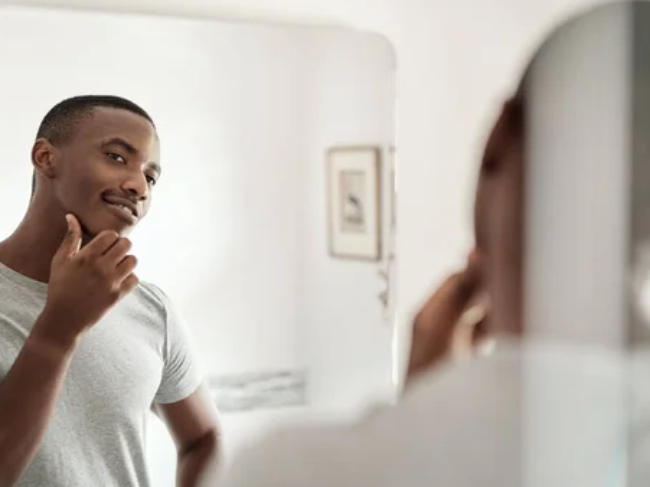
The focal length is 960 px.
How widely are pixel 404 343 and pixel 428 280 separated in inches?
3.0

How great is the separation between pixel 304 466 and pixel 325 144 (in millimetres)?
334

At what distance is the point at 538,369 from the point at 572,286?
100 mm

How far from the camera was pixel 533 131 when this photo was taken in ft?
3.34

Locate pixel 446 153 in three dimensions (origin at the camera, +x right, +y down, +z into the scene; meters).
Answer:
(0.14, -0.10, 1.08)

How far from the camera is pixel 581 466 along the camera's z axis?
3.39ft

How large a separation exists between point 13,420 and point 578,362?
585mm

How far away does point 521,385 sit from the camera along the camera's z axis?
1008mm

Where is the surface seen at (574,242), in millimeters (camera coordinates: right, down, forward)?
(270, -1, 1036)

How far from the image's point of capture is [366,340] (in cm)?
105

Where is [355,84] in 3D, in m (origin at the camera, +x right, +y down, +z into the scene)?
(0.03, -0.17, 1.04)

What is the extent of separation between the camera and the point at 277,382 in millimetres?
1016

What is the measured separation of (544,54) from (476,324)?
326mm

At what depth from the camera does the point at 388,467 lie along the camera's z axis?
97 centimetres

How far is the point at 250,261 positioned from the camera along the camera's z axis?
3.32ft

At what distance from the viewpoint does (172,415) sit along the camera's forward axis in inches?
38.9

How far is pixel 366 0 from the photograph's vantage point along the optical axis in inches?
42.0

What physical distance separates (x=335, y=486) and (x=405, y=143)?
1.26 feet
